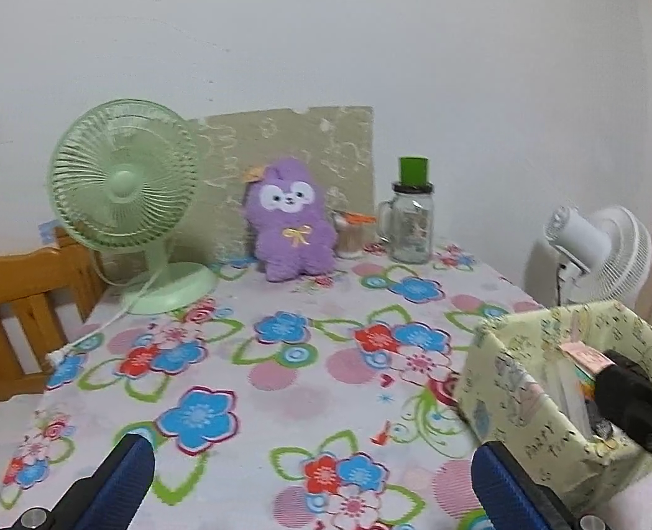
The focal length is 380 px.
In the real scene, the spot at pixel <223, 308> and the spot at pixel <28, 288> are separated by 0.455 m, point to point.
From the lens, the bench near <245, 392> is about 0.374 m away.
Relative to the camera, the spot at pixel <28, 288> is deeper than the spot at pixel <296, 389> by 0.232 m.
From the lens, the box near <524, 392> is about 0.223 m away.
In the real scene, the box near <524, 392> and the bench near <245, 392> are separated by 0.271 m, point to point.
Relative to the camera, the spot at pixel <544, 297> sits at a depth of 0.983 m.
